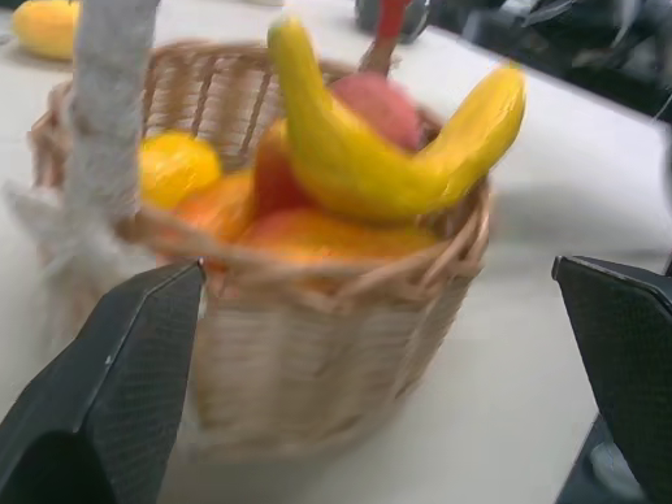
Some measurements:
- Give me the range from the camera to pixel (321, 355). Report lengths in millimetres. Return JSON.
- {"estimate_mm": 171}
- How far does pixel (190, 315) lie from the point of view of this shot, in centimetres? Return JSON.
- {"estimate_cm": 9.4}
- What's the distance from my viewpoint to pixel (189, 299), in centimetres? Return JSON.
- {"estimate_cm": 9.3}
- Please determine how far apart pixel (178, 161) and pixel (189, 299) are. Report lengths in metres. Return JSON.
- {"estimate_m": 0.171}
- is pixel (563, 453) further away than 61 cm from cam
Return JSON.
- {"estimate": false}
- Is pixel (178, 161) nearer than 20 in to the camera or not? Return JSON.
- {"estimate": true}
